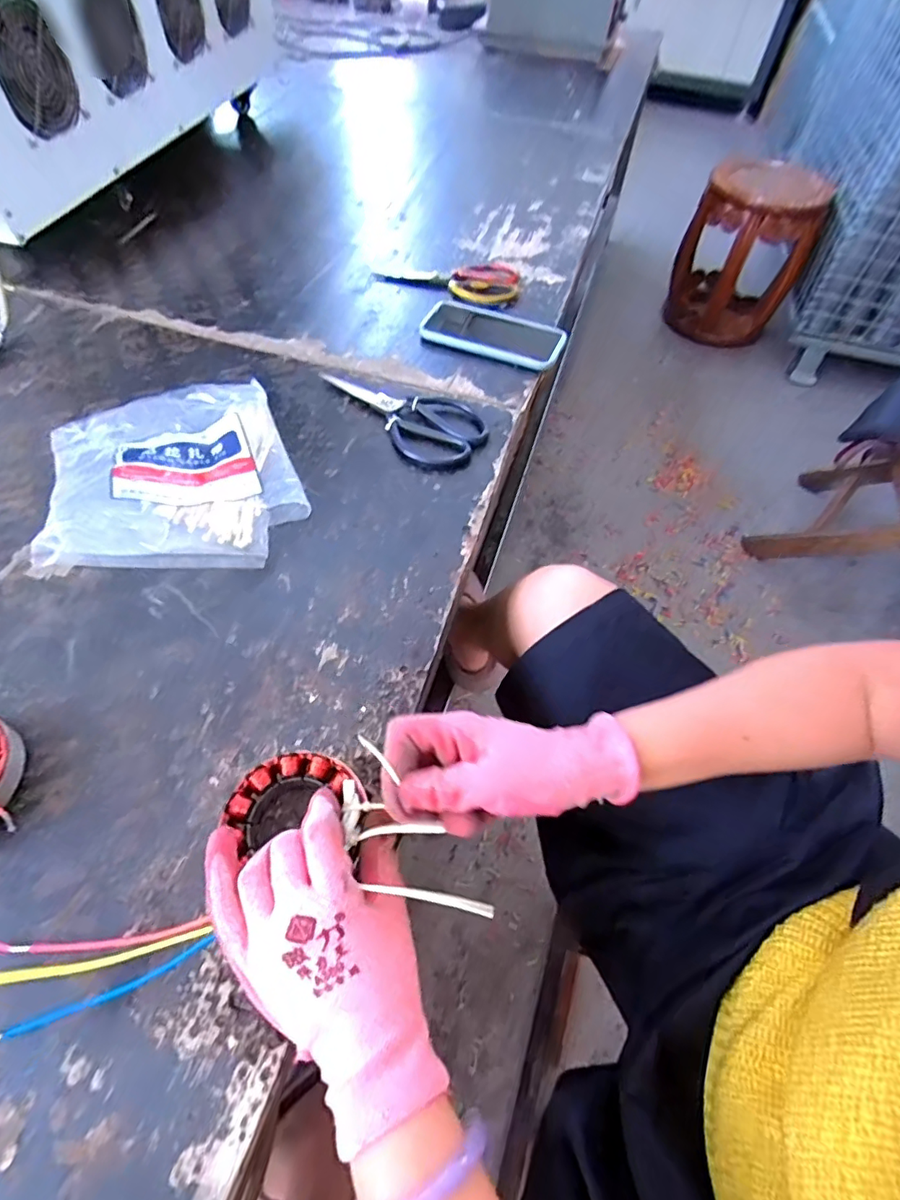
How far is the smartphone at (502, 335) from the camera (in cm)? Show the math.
Edges: (424, 318), (560, 355)
Actual span across the line of sight ≈ 17.5 cm
Apparent span = √((560 - 424)² + (355 - 318)²) = 141 px
Focal length ≈ 540 px
Depth = focal length × actual span / apparent span = 540 × 17.5 / 141 = 67.0 cm
